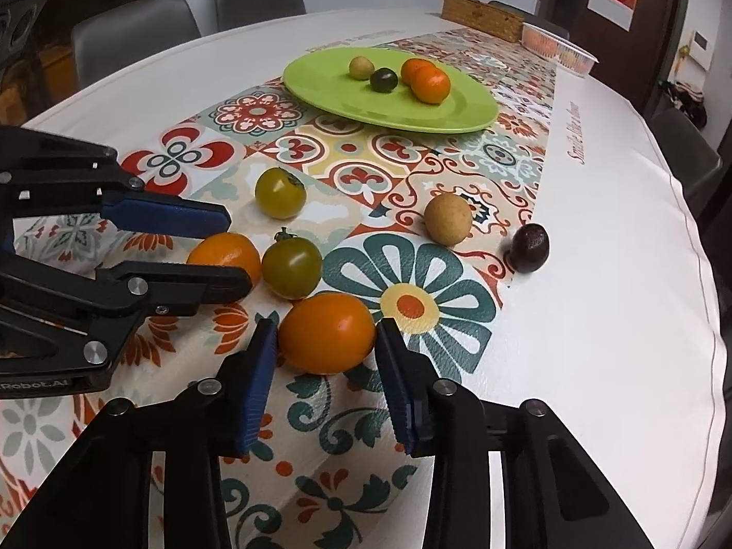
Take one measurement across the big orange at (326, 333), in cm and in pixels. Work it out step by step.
True span ≈ 3.1 cm
Edge pixels: (326, 293), (326, 374)
Apparent span = 374 − 293 = 81 px
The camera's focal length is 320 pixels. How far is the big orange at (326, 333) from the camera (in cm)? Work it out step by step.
Distance = focal length × true span ÷ apparent span = 320 × 3.1 ÷ 81 = 12.2 cm
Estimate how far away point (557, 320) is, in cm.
14.3
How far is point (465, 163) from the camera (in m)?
0.232
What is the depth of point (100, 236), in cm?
17.0
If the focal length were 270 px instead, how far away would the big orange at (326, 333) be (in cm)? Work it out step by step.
Distance = focal length × true span ÷ apparent span = 270 × 3.1 ÷ 81 = 10.3 cm
